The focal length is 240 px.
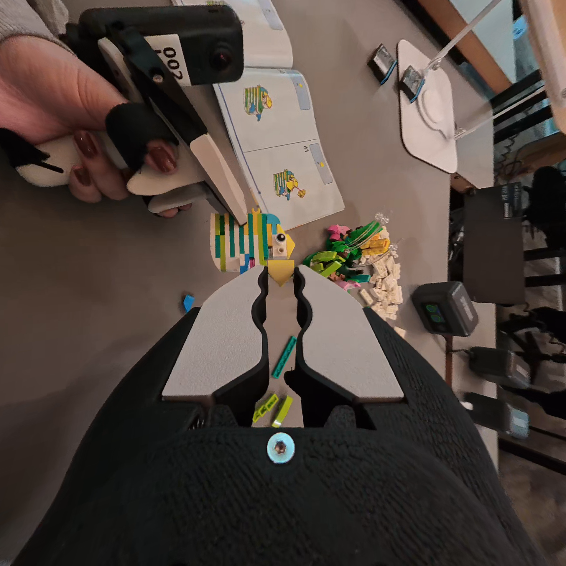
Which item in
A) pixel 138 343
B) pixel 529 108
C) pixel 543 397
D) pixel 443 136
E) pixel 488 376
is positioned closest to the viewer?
pixel 138 343

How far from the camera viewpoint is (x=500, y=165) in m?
2.261

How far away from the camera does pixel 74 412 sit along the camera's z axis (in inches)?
7.06

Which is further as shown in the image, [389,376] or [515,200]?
[515,200]

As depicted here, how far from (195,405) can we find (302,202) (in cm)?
27.6

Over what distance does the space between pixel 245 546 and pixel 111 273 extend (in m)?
0.218

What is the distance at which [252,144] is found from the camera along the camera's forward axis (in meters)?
0.272

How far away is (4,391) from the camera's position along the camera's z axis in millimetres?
164

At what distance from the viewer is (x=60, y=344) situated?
0.180 meters

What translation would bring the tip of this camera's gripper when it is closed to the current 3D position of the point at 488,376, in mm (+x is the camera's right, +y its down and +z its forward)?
(362, 172, 273)

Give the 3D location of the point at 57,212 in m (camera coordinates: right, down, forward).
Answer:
(-0.177, -0.055, 0.187)

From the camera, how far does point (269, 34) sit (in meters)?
0.286

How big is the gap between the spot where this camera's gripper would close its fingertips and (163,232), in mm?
140

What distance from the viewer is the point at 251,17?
0.911ft

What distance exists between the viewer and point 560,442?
91.55 inches

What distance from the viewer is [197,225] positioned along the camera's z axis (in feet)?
0.772

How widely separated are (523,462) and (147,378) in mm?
3152

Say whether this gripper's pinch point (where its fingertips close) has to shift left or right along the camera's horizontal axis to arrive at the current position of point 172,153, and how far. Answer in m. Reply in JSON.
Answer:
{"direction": "left", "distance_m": 0.067}

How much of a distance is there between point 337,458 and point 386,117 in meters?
0.491

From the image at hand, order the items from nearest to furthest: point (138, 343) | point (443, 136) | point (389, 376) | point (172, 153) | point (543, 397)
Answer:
1. point (389, 376)
2. point (172, 153)
3. point (138, 343)
4. point (443, 136)
5. point (543, 397)

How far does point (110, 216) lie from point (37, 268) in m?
0.064

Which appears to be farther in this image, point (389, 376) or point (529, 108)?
point (529, 108)

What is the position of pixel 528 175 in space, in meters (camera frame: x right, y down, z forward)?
(2.361, -1.031, 2.285)

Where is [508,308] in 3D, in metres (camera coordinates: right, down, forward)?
(1.903, 0.216, 2.008)

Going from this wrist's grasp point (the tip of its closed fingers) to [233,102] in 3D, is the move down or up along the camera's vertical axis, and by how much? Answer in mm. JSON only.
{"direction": "up", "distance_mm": 189}

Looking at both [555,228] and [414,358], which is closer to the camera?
[414,358]
